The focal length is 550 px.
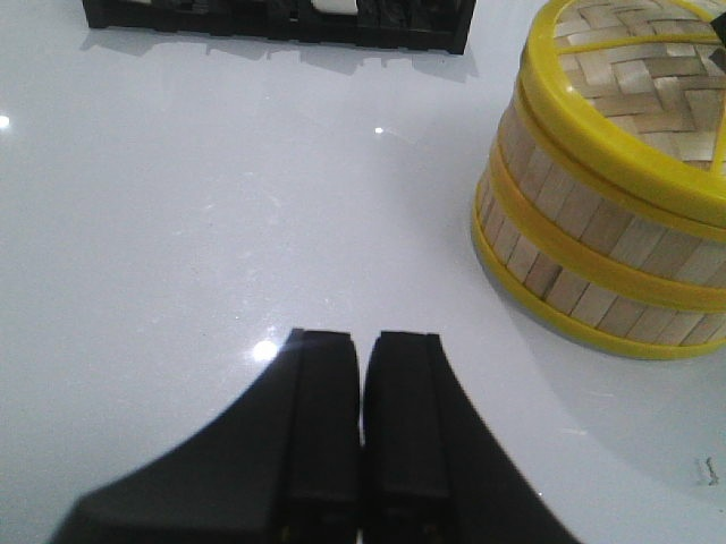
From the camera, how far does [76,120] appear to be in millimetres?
481

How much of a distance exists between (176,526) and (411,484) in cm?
3.0

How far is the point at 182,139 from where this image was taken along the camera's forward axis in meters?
0.48

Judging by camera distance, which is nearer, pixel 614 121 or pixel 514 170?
pixel 614 121

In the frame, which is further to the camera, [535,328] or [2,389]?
[535,328]

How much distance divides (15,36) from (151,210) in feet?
0.99

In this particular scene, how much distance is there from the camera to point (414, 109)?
54.4cm

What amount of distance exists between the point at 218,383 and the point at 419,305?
141mm

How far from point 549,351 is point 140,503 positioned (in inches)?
13.39

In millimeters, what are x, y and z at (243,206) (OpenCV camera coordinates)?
(-93, -31, 429)

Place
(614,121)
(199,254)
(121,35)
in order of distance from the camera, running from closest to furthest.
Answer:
(614,121) < (199,254) < (121,35)

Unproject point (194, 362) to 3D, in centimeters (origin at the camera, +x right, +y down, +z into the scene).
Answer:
(-10.2, 6.9, 33.6)

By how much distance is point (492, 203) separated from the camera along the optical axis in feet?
1.29

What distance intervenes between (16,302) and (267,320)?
0.16 m

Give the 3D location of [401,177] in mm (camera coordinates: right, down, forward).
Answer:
(32, -59, 473)

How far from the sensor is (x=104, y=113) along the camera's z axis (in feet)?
1.61

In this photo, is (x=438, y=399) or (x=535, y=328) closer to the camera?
(x=438, y=399)

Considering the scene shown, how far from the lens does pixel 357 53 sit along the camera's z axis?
60.4cm

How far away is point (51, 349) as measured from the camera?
13.08 inches

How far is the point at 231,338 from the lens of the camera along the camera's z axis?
34.9cm

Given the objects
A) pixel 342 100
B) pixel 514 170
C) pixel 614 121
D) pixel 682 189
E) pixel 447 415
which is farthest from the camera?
pixel 342 100

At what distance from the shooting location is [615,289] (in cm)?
33.4

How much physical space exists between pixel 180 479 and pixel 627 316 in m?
0.34
